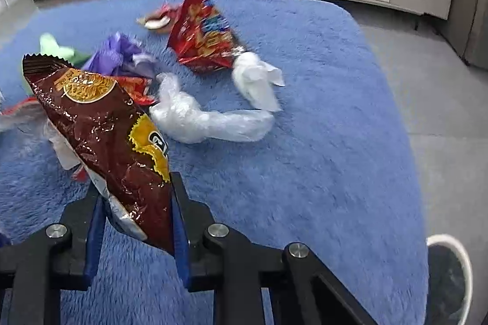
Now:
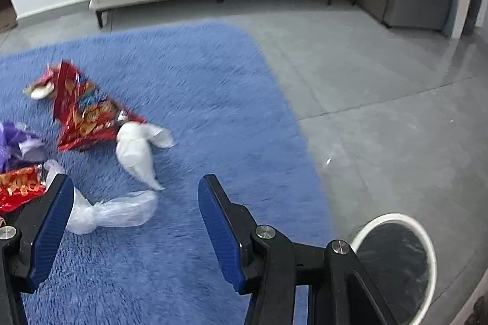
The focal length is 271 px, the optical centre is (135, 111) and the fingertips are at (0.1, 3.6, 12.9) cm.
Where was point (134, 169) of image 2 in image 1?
[250, 93]
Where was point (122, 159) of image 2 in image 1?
[239, 81]
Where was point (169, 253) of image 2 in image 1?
[275, 179]
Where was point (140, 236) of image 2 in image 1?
[247, 159]
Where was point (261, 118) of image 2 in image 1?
[365, 82]
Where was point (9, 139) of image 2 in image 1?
[123, 48]
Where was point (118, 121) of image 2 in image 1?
[234, 53]
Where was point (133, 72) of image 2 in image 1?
[246, 23]
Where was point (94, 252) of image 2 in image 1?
[197, 167]
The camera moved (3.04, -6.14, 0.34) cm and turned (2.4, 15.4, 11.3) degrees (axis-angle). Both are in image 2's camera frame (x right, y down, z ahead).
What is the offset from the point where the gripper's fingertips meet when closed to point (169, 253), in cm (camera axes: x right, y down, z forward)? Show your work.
Match in image 1: (275, 179)
Lens distortion: too large to triangulate
Estimated depth ≈ 16.5 cm
Right of the camera ≈ 2.3 cm
Down from the camera ≈ 9.7 cm
From the fingertips = (right, down, depth) − fingertips = (2.3, 9.7, 16.5) − (0.1, 3.6, 12.9) = (2.2, 6.1, 3.6) cm
Between the fingers? no
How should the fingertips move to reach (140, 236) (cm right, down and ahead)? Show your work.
Match in image 1: (247, 159)
Lens distortion: too large to triangulate
Estimated depth ≈ 17.8 cm
Right of the camera ≈ 0.4 cm
Down from the camera ≈ 8.9 cm
From the fingertips = (right, down, depth) − fingertips = (0.4, 8.9, 17.8) − (0.1, 3.6, 12.9) = (0.3, 5.3, 4.9) cm
Between the fingers? no
